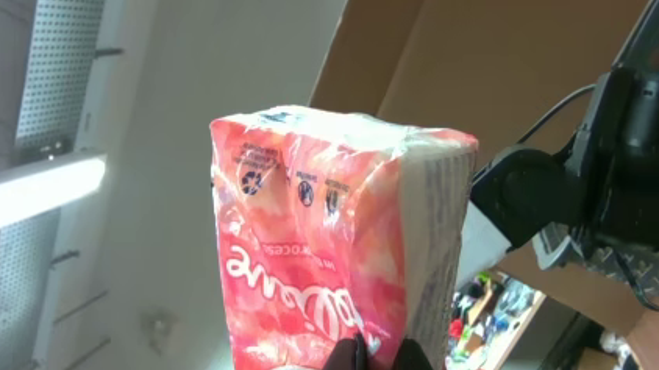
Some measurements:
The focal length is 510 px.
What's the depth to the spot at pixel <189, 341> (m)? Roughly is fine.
about 3.18 metres
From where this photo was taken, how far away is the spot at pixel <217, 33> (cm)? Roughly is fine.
about 248 centimetres
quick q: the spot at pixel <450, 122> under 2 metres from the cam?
yep
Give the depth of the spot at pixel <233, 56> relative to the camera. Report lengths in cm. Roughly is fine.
about 249 centimetres
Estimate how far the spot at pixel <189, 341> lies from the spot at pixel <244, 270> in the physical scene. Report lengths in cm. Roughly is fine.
about 330 centimetres
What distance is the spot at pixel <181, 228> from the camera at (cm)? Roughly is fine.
about 291 centimetres
